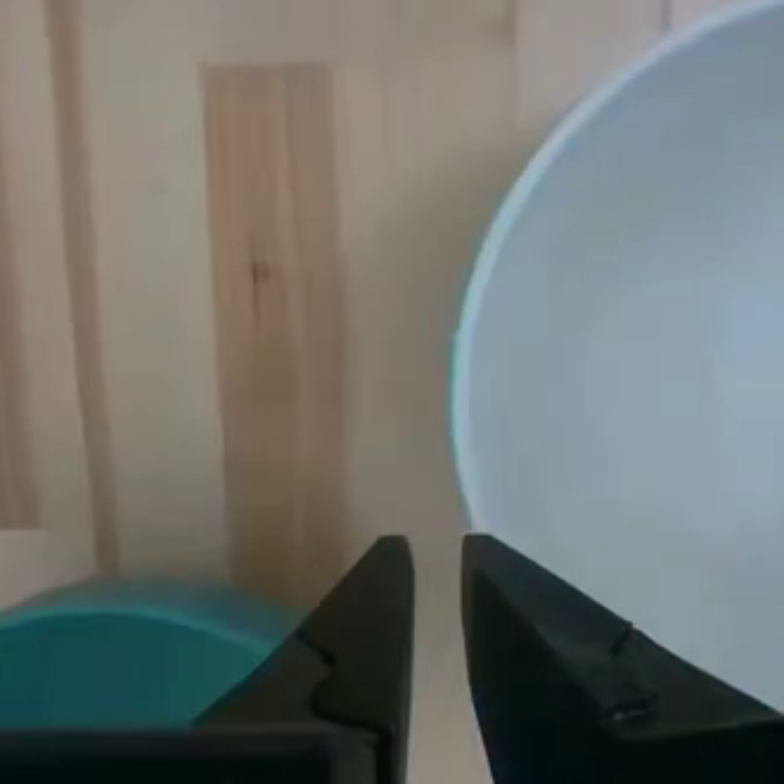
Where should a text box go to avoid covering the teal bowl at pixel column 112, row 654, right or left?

right

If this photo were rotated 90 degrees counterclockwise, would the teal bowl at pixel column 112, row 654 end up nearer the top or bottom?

bottom

